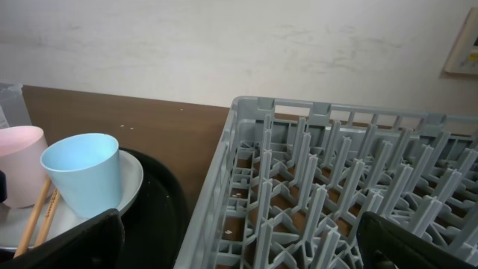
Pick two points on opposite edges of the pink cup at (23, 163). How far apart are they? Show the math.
Physical size ~ 10.2 cm
Edges: (23, 126), (23, 206)
Size in pixels = 206 - 126 = 80 px
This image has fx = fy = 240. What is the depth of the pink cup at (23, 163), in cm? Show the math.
Distance = focal length * physical size / size in pixels = 240 * 10.2 / 80 = 30.6 cm
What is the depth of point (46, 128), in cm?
50.1
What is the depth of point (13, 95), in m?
0.397
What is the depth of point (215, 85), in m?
0.623
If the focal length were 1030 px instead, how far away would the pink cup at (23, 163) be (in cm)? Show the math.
Distance = focal length * physical size / size in pixels = 1030 * 10.2 / 80 = 131.3 cm
